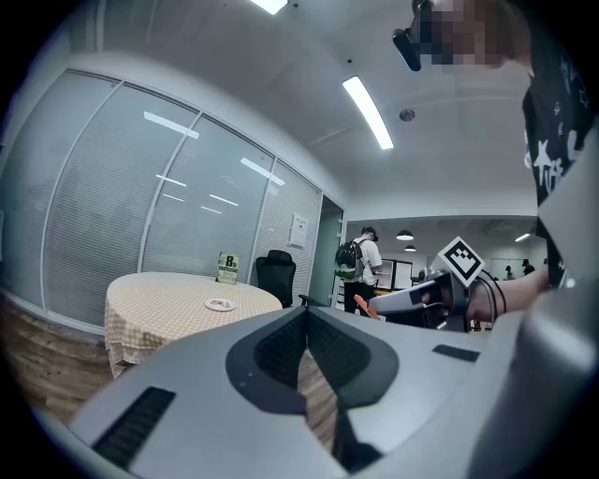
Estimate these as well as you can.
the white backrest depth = no white backrest in this image
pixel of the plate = 220,305
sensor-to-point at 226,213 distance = 1.37 m
